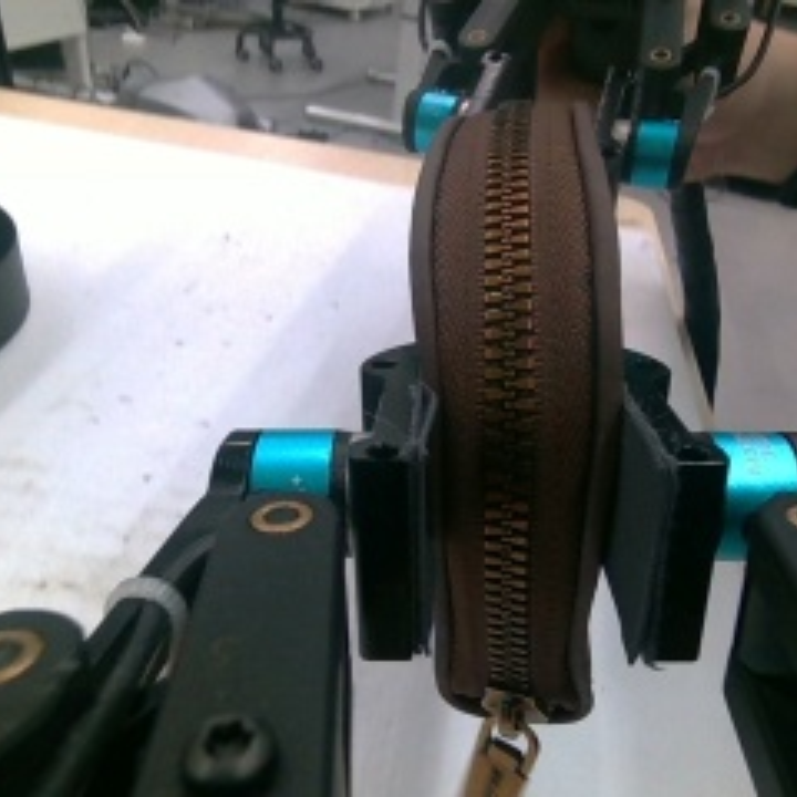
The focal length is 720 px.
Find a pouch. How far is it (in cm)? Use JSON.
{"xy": [513, 333], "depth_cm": 8.8}
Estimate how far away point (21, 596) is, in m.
0.196
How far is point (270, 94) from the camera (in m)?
2.836
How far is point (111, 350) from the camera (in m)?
0.292
